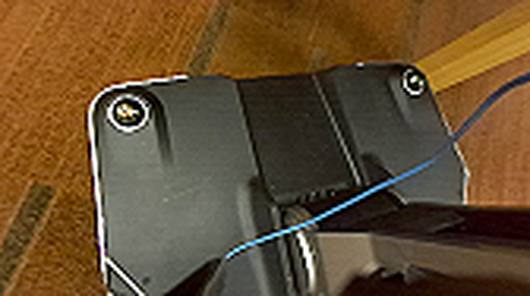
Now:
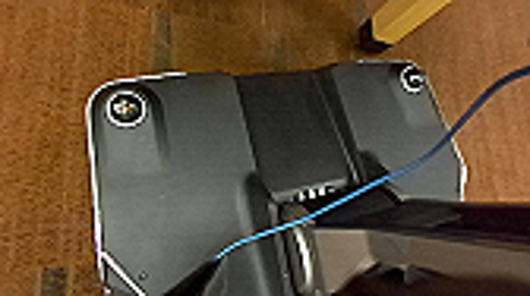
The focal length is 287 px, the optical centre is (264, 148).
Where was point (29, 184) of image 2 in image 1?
[53, 105]
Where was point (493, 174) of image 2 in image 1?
hidden
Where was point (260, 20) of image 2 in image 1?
[308, 35]
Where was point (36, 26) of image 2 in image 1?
out of view
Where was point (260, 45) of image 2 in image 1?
[301, 57]
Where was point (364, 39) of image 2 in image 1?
hidden
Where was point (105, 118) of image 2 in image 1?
moved
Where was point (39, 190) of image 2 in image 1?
[59, 113]
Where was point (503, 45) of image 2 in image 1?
out of view
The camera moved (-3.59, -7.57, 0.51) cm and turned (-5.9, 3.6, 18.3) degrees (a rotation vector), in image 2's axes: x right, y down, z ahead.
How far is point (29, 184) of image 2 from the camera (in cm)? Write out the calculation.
Same point in image 1: (53, 105)
Lens distortion: small
Without the rotation = (53, 105) rotated by (5.9, -3.6, -18.3) degrees = (14, 148)
Disparity in y = 148 − 184 = -36 px
Pixels from centre = 148 − 148 = 0 px
Depth = (focal length × move down − pixels from centre × move ahead) / disparity = (287 × (-7.57) − 0 × 0.51) / (-36) = (-2172.59 − 0) / (-36) = -2172.59 / (-36) = 60.3 cm
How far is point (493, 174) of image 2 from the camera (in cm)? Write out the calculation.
Same point in image 1: hidden, so can't triangulate
Depth ≈ 101.1 cm
